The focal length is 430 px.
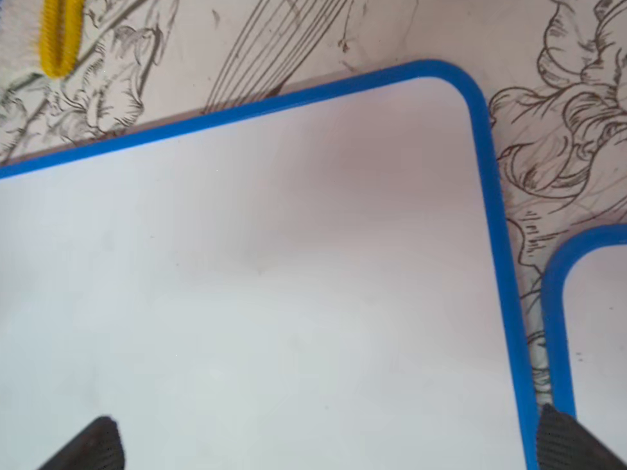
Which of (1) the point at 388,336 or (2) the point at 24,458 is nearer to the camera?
(1) the point at 388,336

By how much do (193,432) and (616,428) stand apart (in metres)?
0.146

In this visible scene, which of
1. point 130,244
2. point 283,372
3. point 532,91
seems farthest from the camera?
point 130,244

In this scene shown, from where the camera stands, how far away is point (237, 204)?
0.573 feet

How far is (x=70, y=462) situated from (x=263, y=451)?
0.094m

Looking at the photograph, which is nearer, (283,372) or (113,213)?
(283,372)

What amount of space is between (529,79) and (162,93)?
148 millimetres

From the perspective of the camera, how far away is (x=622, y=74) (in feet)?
0.422

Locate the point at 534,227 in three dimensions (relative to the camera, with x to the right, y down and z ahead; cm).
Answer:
(7.2, -0.3, 13.7)

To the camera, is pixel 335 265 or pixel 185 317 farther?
pixel 185 317

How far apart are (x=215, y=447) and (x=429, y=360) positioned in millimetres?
89

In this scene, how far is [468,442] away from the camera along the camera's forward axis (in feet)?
0.470

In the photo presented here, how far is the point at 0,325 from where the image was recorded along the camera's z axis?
218 millimetres

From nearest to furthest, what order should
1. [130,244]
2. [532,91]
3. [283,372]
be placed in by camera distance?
[532,91]
[283,372]
[130,244]

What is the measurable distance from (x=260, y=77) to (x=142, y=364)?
122 mm

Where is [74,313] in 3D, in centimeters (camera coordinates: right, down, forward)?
(-10.7, 3.2, 20.2)

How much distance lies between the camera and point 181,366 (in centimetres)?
18.2

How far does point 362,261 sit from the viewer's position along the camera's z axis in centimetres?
15.6

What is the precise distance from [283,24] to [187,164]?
2.65 inches

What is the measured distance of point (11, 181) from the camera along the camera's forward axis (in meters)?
0.219

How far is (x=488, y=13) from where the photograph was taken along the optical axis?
14.3cm

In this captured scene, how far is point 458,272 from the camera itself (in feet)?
0.476

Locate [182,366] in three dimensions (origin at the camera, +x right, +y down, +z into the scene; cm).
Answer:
(-5.3, 4.9, 18.1)
